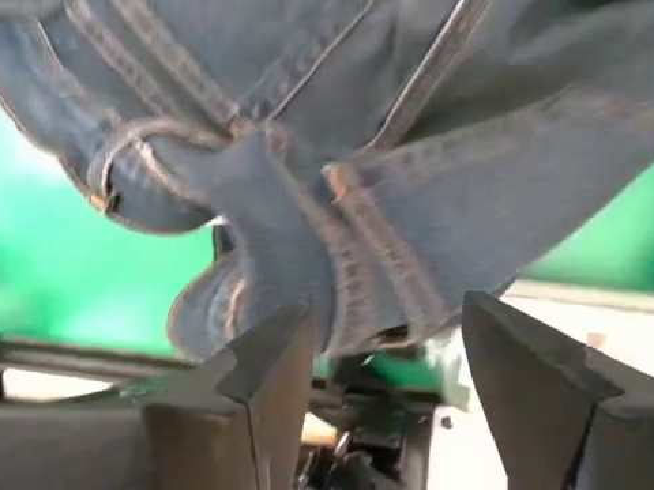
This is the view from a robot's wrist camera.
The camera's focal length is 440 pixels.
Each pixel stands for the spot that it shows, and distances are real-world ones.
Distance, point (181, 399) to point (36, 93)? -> 0.280 meters
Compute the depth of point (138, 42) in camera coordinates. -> 0.257 meters
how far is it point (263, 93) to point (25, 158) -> 0.239 meters
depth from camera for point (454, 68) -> 0.203 meters
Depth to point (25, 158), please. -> 0.366 meters
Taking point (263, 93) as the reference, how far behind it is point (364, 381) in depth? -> 0.059 meters
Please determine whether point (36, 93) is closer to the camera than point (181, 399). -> No
